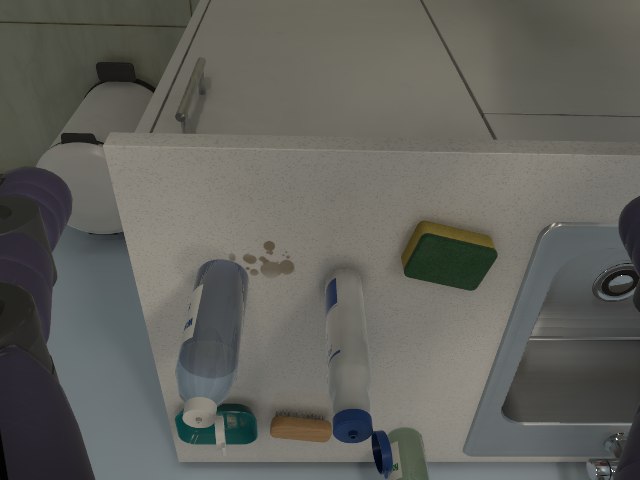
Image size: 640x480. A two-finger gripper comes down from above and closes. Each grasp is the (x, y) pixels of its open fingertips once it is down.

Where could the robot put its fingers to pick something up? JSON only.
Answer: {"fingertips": [[399, 265], [445, 220]]}

